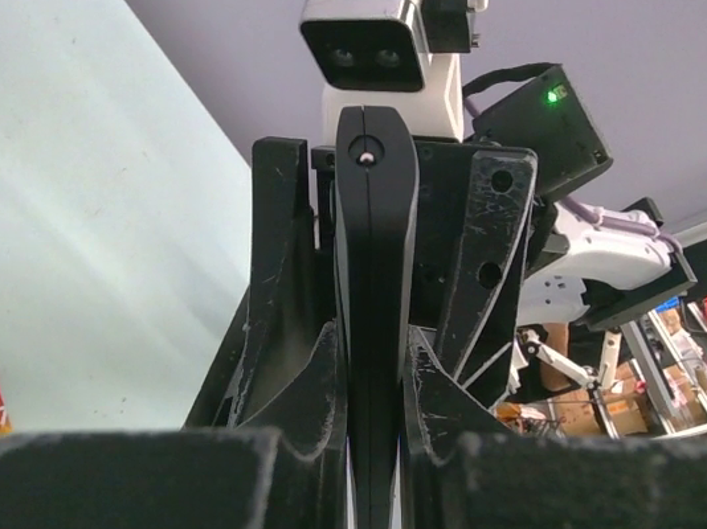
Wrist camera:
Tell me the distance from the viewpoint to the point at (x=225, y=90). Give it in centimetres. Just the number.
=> 71.8
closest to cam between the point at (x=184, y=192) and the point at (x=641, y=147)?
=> point at (x=184, y=192)
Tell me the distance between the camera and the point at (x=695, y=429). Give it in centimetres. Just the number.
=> 345.0
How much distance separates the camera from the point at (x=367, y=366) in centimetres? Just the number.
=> 9.6
